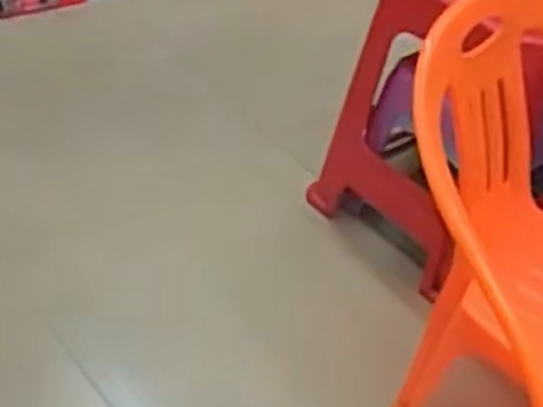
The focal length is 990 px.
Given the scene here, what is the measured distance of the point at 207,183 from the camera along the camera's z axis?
5.678 ft

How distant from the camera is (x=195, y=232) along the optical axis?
1.766 metres

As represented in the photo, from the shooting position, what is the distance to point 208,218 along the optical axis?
1752 mm

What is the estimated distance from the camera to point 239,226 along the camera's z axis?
1.748 metres

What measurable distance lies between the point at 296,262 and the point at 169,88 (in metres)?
0.376

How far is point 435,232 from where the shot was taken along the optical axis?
5.466ft

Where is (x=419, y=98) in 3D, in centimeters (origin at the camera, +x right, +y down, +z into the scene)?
(18.1, -12.8, 124.2)

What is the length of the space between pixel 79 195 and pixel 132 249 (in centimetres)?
15.8

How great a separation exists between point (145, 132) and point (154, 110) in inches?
1.88

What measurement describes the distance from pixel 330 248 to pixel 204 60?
1.282 ft

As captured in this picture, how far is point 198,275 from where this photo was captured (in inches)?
69.54

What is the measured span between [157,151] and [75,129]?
15.2cm

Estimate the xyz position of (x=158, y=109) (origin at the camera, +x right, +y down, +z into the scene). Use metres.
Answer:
(-0.194, -0.161, 1.702)

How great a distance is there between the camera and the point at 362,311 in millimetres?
1714

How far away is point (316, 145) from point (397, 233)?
0.203 meters

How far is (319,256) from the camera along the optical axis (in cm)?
173.5

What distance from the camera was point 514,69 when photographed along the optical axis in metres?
1.260

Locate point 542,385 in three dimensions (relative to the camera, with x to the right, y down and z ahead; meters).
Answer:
(0.316, 0.214, 1.167)
